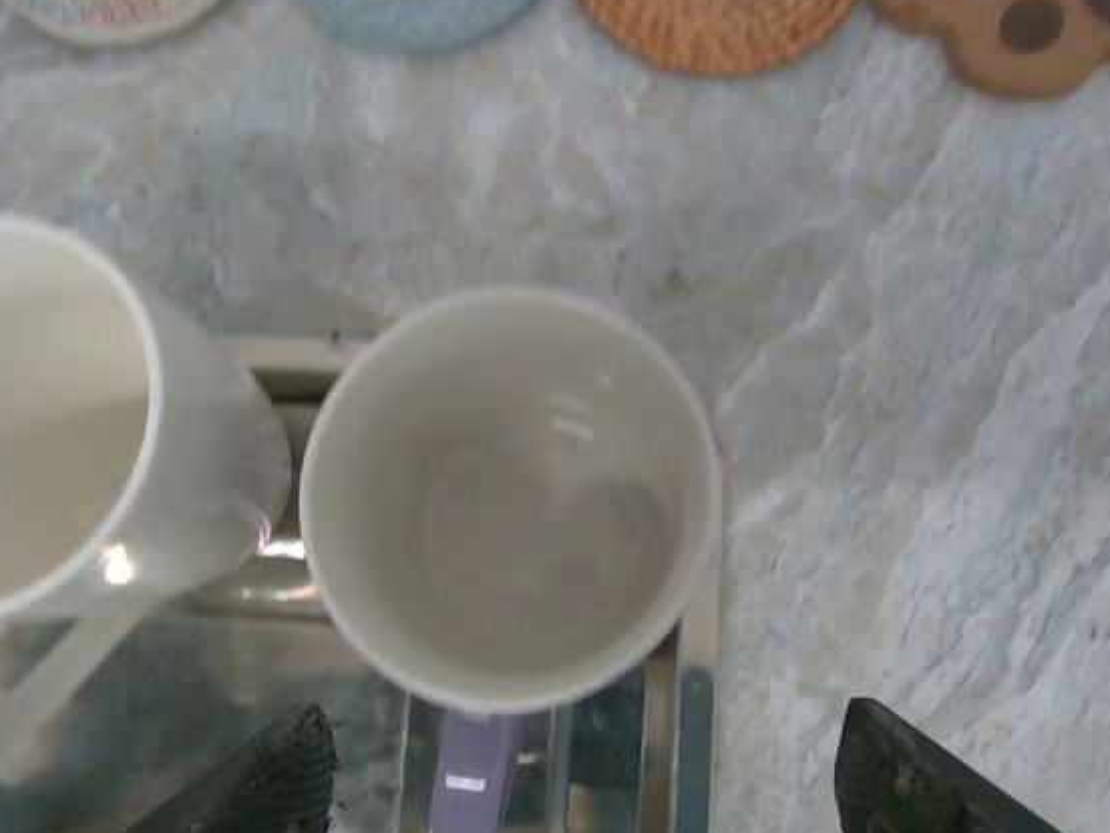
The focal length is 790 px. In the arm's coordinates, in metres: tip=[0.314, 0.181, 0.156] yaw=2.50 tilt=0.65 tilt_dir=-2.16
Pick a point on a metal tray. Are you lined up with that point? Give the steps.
Metal tray: pixel (692, 781)
Spot straight below the gripper: (596, 695)
Gap right in the picture ≈ 0.025 m
Gap up in the picture ≈ -0.032 m
Picture right, in the arm's axes = (cos(yaw), sin(yaw)) = (cos(2.50), sin(2.50)) = (-0.801, 0.598)
Picture up, in the arm's axes = (-sin(yaw), cos(yaw)) = (-0.598, -0.801)
Move = gap right · picture right + gap up · picture up = 0.025 · (-0.801, 0.598) + (-0.032) · (-0.598, -0.801) = (-0.001, 0.041) m
Target = tip + move = (0.314, 0.181) + (-0.001, 0.041) = (0.313, 0.222) m
Distance to move = √((-0.001)² + 0.041²) = 0.041 m
Lined up (within 0.02 m)? 0.041 ≥ 0.02, so no
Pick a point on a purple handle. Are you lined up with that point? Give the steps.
Purple handle: pixel (473, 781)
Spot straight below the gripper: (596, 695)
Gap right in the picture ≈ -0.027 m
Gap up in the picture ≈ -0.020 m
Picture right, in the arm's axes = (cos(yaw), sin(yaw)) = (cos(2.50), sin(2.50)) = (-0.801, 0.598)
Picture up, in the arm's axes = (-sin(yaw), cos(yaw)) = (-0.598, -0.801)
Move = gap right · picture right + gap up · picture up = -0.027 · (-0.801, 0.598) + (-0.020) · (-0.598, -0.801) = (0.034, 0.000) m
Target = tip + move = (0.314, 0.181) + (0.034, 0.000) = (0.348, 0.181) m
Distance to move = √(0.034² + 0.000²) = 0.034 m
Lined up (within 0.02 m)? 0.034 ≥ 0.02, so no
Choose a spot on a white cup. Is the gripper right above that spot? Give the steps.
White cup: pixel (39, 437)
Spot straight below the gripper: (596, 695)
Gap right in the picture ≈ -0.152 m
Gap up in the picture ≈ 0.063 m
Picture right, in the arm's axes = (cos(yaw), sin(yaw)) = (cos(2.50), sin(2.50)) = (-0.801, 0.598)
Picture up, in the arm's axes = (-sin(yaw), cos(yaw)) = (-0.598, -0.801)
Move = gap right · picture right + gap up · picture up = -0.152 · (-0.801, 0.598) + 0.063 · (-0.598, -0.801) = (0.084, -0.141) m
Target = tip + move = (0.314, 0.181) + (0.084, -0.141) = (0.398, 0.040) m
Distance to move = √(0.084² + (-0.141)²) = 0.164 m
Lined up (within 0.02 m)? 0.164 ≥ 0.02, so no
